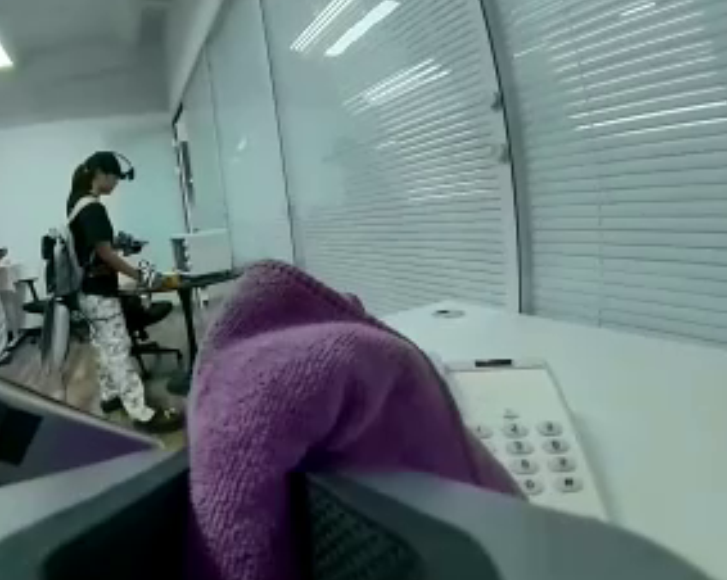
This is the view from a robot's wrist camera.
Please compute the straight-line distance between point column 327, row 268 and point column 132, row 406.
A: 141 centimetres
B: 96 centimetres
A
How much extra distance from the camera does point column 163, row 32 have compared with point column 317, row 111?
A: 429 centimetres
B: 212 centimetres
B
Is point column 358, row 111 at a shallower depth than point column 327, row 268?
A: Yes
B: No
A
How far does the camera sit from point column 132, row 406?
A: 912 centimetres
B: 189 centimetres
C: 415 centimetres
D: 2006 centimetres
B
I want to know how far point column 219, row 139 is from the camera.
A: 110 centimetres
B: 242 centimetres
B
